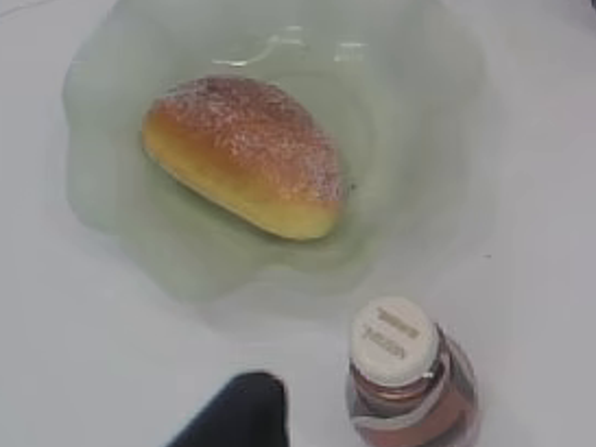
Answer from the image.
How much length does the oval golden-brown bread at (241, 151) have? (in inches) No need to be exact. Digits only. 4
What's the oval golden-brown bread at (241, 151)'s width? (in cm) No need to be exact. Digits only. 7
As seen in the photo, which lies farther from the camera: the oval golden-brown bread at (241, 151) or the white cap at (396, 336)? oval golden-brown bread
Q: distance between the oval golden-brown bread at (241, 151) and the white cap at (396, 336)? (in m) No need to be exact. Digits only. 0.18
